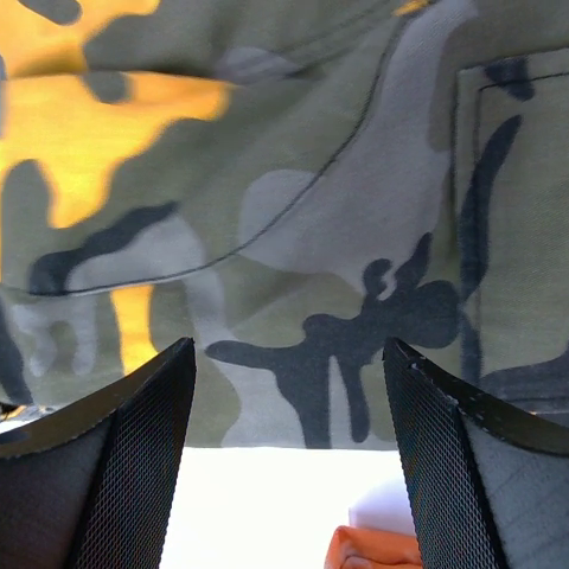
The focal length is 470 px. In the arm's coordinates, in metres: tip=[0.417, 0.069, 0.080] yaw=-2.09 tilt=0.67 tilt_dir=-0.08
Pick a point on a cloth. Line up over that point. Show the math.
Cloth: pixel (357, 548)
Spot straight below the gripper: (327, 303)
Offset right in the picture ≈ 0.015 m
Offset up in the picture ≈ -0.132 m
Picture right, in the arm's axes = (cos(yaw), sin(yaw)) = (cos(-2.09), sin(-2.09)) = (-0.496, -0.868)
Picture up, in the arm's axes = (-sin(yaw), cos(yaw)) = (0.868, -0.496)
Move = offset right × picture right + offset up × picture up = 0.015 × (-0.496, -0.868) + (-0.132) × (0.868, -0.496) = (-0.122, 0.052) m
New position = tip + move = (0.417, 0.069) + (-0.122, 0.052) = (0.295, 0.121) m
Length of the move = √((-0.122)² + 0.052²) = 0.133 m
Lined up before moving (within 0.02 m)? 0.133 ≥ 0.02, so no
